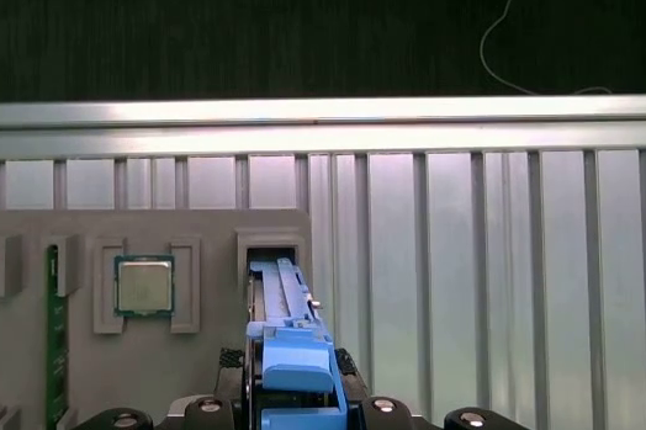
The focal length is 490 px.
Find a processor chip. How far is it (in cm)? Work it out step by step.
Location: (144, 277)
Opposite edges: (144, 256), (144, 314)
Size in pixels = 314 - 256 = 58 px
Actual size ≈ 3.5 cm
Distance = focal length × actual size / size in pixels = 490 × 3.5 / 58 = 29.6 cm
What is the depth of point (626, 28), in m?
1.20
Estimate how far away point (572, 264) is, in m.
0.33
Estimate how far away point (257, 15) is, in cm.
114.6
